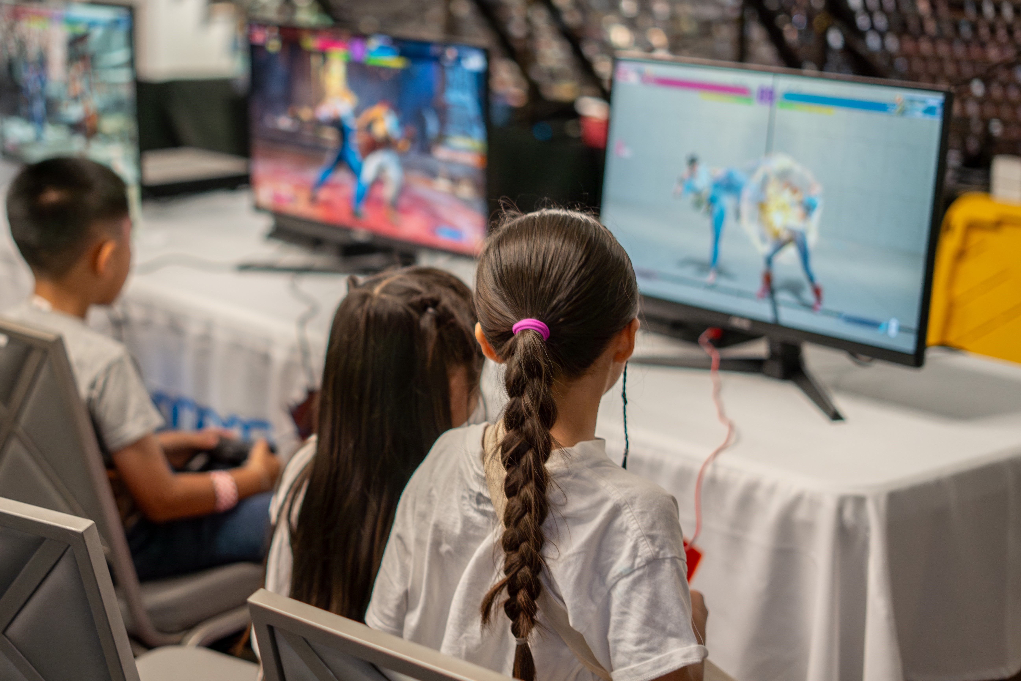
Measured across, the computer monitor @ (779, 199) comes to 0.5m.
